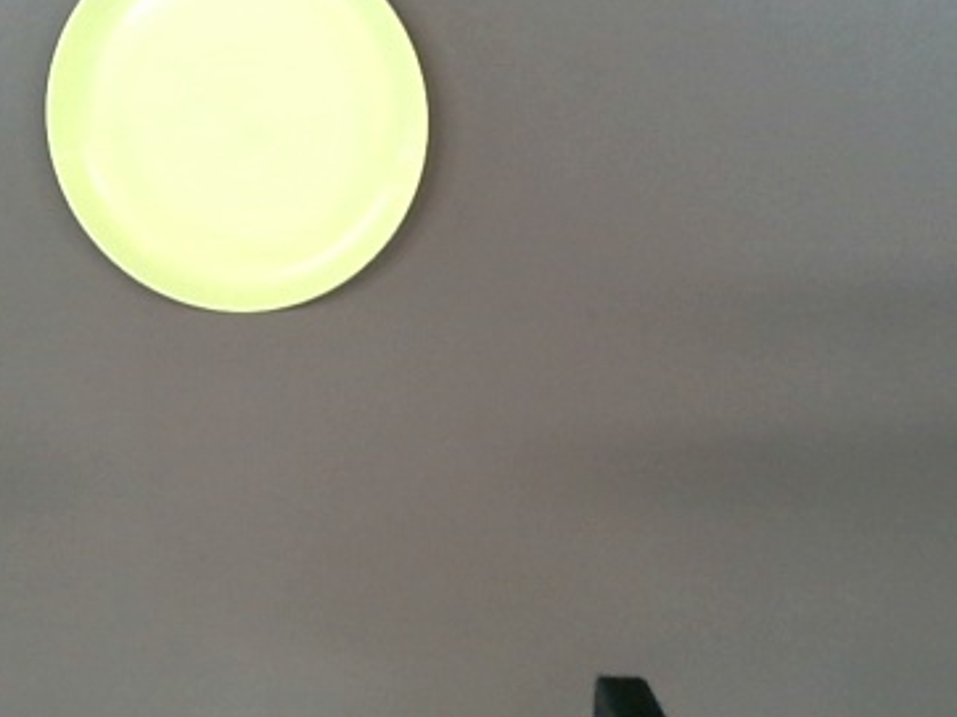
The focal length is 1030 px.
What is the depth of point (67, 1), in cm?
49.5
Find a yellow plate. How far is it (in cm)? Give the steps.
Location: (239, 107)
Edge pixels: (48, 117), (426, 117)
Size in pixels = 426 - 48 = 378 px
Physical size ≈ 18.4 cm
Distance = focal length · physical size / size in pixels = 1030 · 18.4 / 378 = 50.1 cm
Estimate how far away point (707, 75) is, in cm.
49.0
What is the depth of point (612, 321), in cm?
52.1
